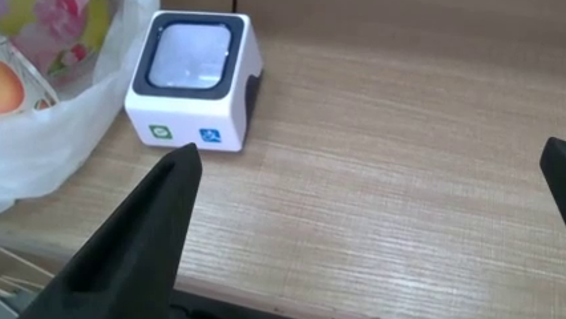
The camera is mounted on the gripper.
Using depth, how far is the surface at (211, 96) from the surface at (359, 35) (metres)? 0.200m
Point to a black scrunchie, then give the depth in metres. This image doesn't seem to have a black scrunchie in it.
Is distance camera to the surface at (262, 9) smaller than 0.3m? No
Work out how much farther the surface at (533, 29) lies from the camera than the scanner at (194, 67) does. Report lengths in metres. 0.075m
